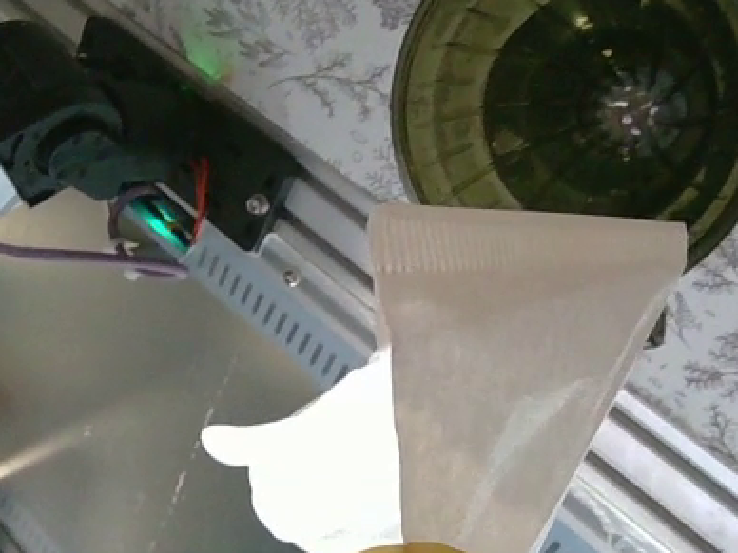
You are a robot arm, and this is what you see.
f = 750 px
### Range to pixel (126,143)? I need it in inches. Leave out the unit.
16.9

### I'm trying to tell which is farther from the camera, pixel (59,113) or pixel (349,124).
pixel (349,124)

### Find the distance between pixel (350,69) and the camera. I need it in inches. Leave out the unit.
16.9

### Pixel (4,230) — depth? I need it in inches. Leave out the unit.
25.3

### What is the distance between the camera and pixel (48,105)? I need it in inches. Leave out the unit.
14.8

